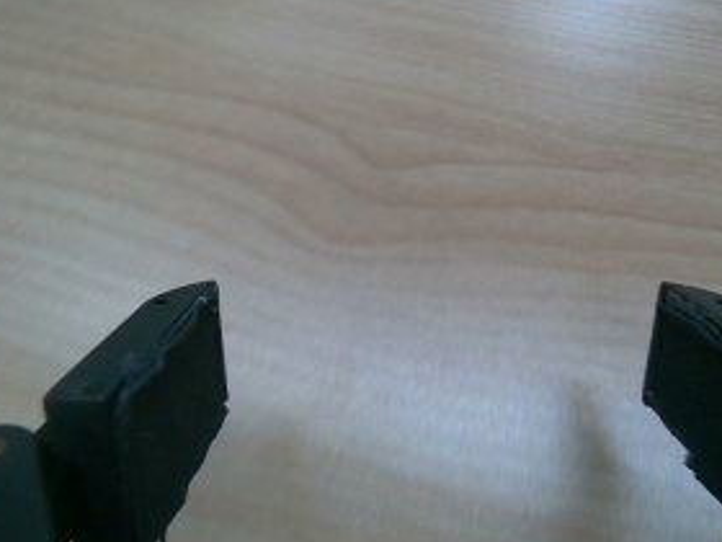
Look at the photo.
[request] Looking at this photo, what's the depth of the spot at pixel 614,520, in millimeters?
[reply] ~105 mm.
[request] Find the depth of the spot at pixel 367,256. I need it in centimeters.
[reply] ~13.8 cm.
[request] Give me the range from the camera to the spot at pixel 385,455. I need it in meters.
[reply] ~0.115 m.
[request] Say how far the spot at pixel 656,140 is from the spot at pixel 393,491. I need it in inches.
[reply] ~4.5 in.
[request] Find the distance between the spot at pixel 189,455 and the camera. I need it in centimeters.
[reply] ~8.0 cm.
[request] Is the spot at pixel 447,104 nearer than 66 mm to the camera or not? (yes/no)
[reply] No.
